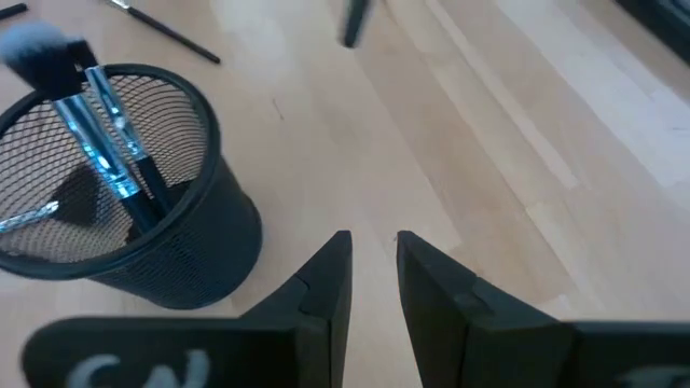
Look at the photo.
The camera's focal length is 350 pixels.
How far must the jaws travel forward to reach the level of the dark-handled makeup brush at pixel (35,53) (meters)?
0.035

Estimate the vertical offset, in the tool frame, from the end-effector axis to the silver ferrule at pixel (76,111). Answer in meters. Count up as positive.
0.040

Which direction, left or right, aligns the end effector with the dark-handled makeup brush at pixel (35,53)?
left

